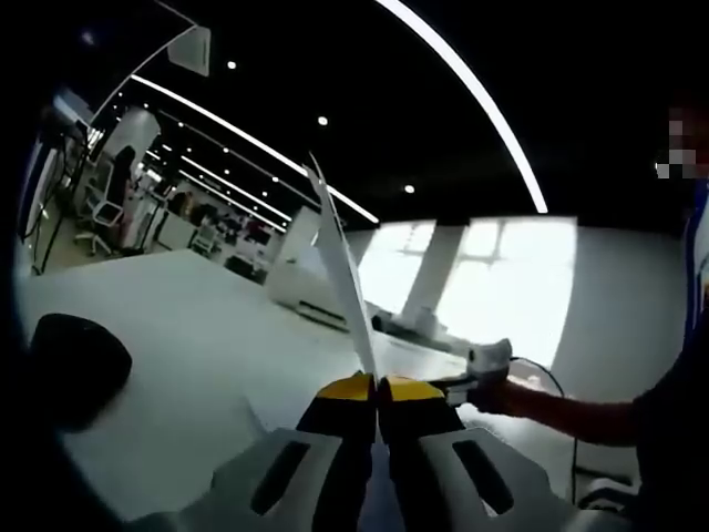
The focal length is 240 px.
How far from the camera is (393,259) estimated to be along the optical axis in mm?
4403

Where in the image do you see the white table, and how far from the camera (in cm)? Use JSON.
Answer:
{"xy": [199, 333], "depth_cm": 22.1}

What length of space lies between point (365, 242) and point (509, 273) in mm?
3546

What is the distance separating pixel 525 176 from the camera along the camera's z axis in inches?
69.82

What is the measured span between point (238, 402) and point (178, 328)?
131 millimetres

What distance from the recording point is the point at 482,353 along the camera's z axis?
1.176 ft

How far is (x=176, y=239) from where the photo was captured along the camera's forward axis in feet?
12.52

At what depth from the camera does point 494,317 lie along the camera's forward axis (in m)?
2.46

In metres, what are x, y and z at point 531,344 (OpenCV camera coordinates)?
(1.655, 0.819, 1.969)

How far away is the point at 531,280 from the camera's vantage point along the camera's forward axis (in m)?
2.30

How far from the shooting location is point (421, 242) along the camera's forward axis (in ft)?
13.36

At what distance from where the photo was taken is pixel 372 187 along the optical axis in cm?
416.4

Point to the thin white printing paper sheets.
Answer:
[343,272]

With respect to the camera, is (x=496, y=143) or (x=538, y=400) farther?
(x=496, y=143)

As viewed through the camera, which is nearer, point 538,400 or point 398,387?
point 398,387

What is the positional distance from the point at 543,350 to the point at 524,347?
0.23m

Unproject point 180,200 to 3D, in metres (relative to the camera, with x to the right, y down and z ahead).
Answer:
(-4.773, -1.632, 4.065)

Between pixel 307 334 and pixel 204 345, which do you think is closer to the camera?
pixel 204 345

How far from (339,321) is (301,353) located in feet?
1.84
